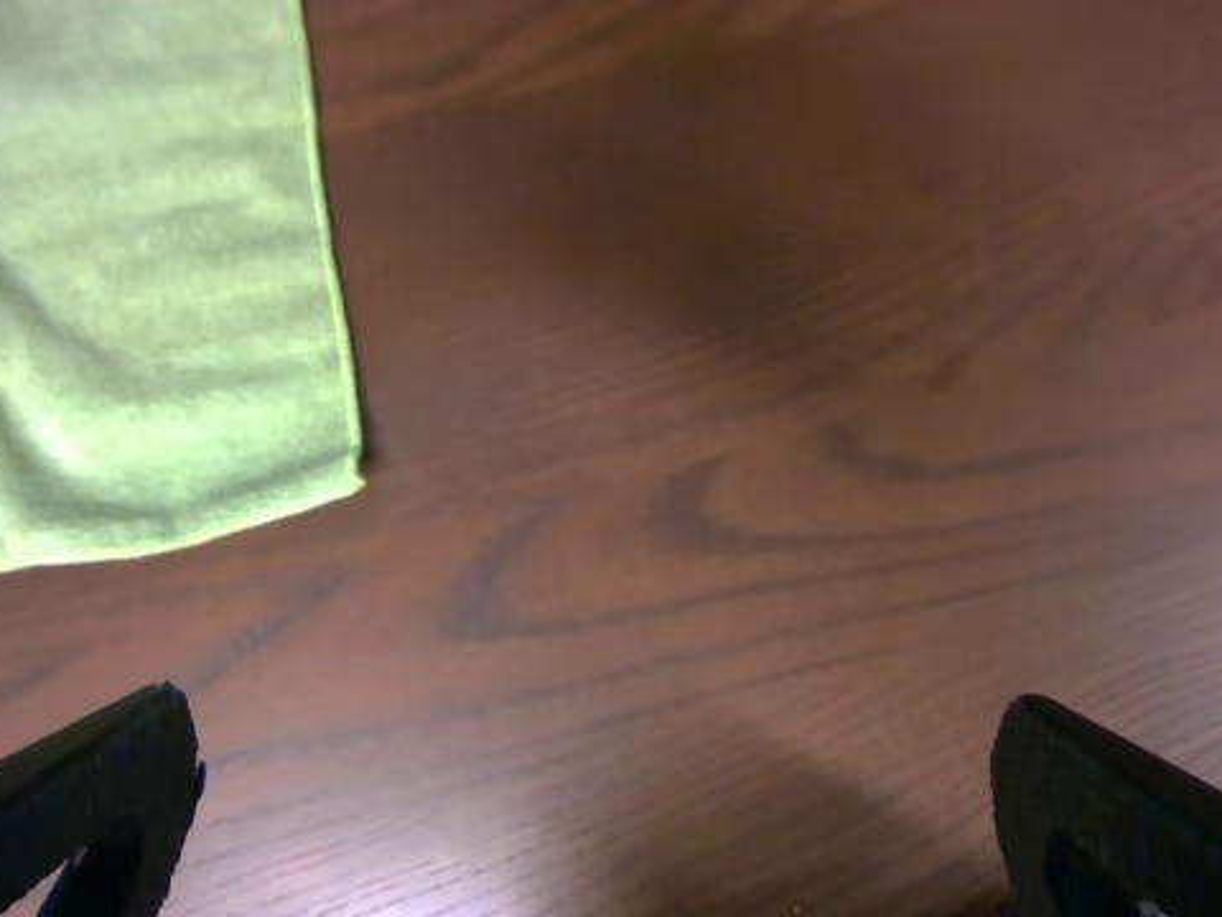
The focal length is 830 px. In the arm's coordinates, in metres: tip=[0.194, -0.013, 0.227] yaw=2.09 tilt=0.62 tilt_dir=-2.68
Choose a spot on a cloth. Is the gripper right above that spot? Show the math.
Cloth: at (70, 385)
Spot straight below the gripper: (562, 656)
Error right in the image: about -0.200 m
Error up in the image: about 0.106 m
Image right, in the arm's axes = (cos(yaw), sin(yaw)) = (cos(2.09), sin(2.09)) = (-0.496, 0.868)
Image up, in the arm's axes = (-sin(yaw), cos(yaw)) = (-0.868, -0.496)
Move = error right * image right + error up * image up = -0.200 * (-0.496, 0.868) + 0.106 * (-0.868, -0.496) = (0.007, -0.226) m
Target = tip + move = (0.194, -0.013) + (0.007, -0.226) = (0.201, -0.239) m
Length of the move = sqrt(0.007^2 + (-0.226)^2) = 0.226 m
Lined up (within 0.02 m)? 0.226 >= 0.02, so no
